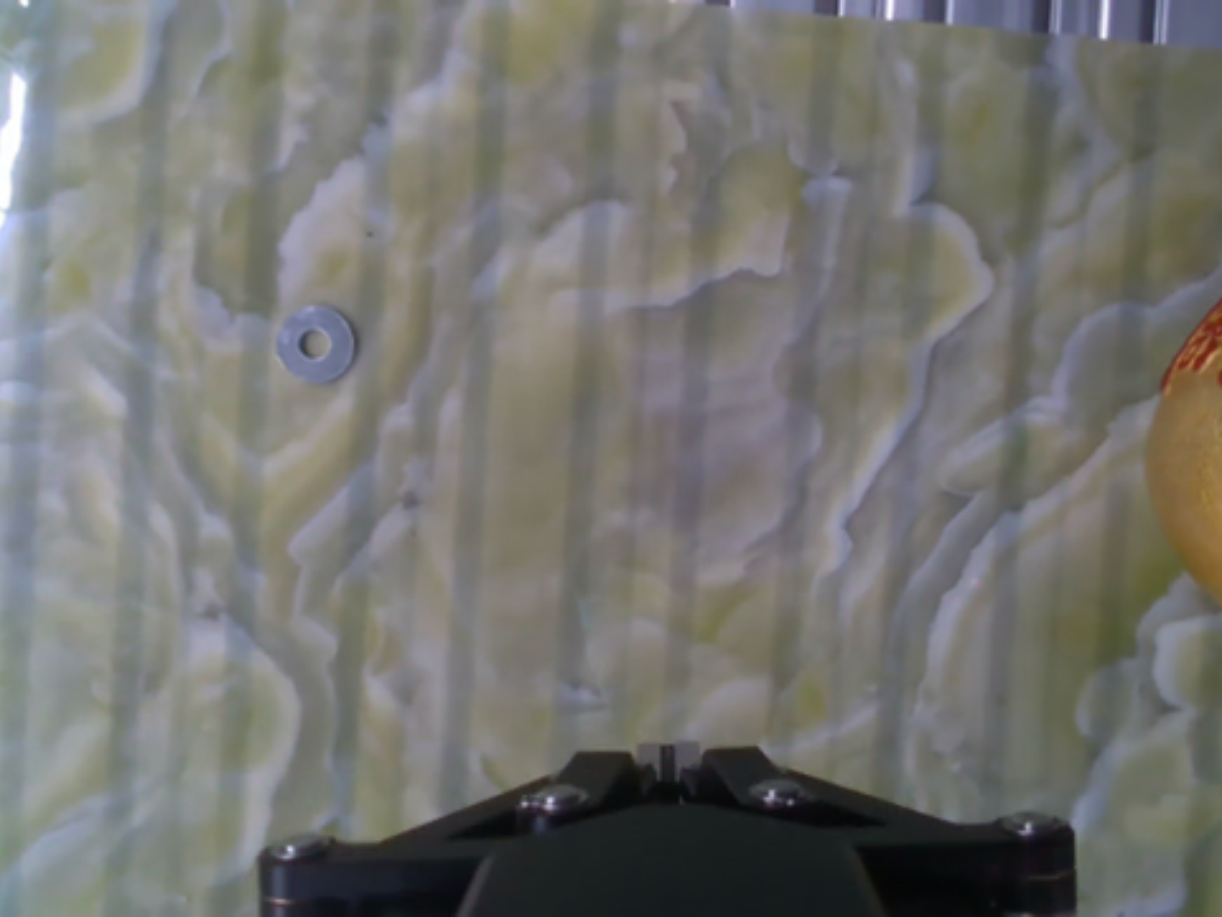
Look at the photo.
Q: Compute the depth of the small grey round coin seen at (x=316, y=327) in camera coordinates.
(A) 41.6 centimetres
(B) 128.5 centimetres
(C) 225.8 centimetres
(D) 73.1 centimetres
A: (A)
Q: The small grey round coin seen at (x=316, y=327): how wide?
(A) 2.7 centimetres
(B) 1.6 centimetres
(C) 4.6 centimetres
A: (A)
